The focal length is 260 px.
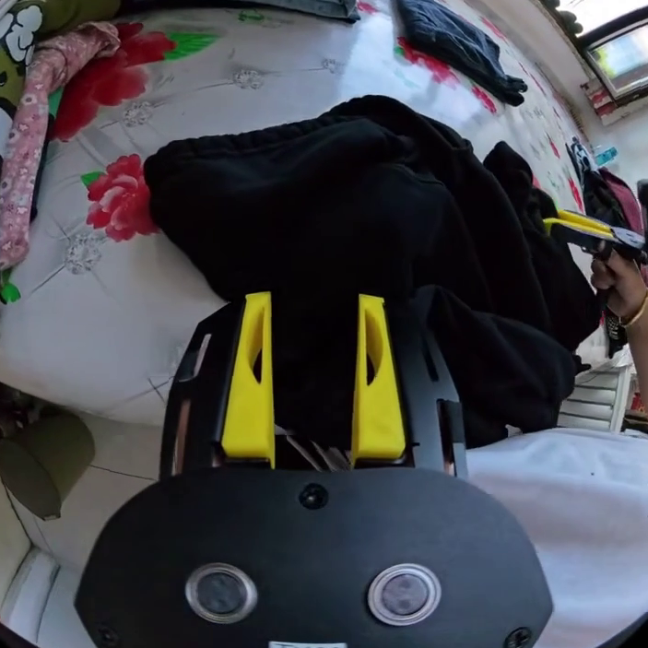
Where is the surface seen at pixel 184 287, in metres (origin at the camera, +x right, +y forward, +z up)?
(-0.103, 0.174, 0.025)

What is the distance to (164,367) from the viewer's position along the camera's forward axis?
16.8 cm

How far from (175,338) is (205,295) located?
0.039 m

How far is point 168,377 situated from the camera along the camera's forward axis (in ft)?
0.554

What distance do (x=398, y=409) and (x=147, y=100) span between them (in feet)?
1.015

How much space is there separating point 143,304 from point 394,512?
0.633 feet

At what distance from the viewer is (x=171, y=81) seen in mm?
156

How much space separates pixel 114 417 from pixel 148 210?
0.162m

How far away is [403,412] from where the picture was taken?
0.244 feet

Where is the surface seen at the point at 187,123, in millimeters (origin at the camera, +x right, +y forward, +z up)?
(-124, 169, 176)

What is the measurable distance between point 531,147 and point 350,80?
1.804 feet

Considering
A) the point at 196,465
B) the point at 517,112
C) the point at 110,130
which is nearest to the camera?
the point at 196,465

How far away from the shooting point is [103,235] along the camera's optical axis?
14.9 centimetres

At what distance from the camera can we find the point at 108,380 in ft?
0.496

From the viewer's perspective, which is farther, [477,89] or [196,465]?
[477,89]

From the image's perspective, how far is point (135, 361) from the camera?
0.524ft

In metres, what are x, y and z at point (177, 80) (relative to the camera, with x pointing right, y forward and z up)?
(-0.147, 0.158, 0.237)

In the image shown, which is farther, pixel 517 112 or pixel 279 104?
pixel 517 112

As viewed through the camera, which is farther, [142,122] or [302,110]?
[302,110]

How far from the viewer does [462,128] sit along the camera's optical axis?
310 mm

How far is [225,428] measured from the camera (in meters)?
0.068

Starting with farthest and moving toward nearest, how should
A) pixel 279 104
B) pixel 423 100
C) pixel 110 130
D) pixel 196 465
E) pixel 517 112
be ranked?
pixel 517 112 → pixel 423 100 → pixel 279 104 → pixel 110 130 → pixel 196 465

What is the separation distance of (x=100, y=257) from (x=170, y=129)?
12.9 centimetres
